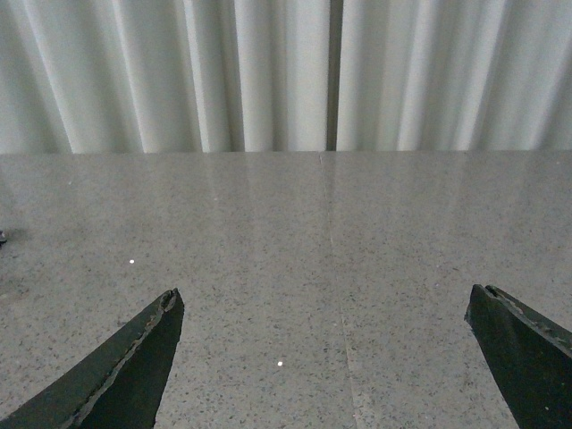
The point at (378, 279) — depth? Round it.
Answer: Close to 35 centimetres.
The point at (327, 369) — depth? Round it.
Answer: Close to 26 centimetres.
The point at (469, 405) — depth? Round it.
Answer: Close to 24 centimetres.
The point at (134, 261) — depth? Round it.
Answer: Close to 38 centimetres.
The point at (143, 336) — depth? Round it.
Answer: Close to 8 centimetres.
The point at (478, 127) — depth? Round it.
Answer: Close to 67 centimetres.
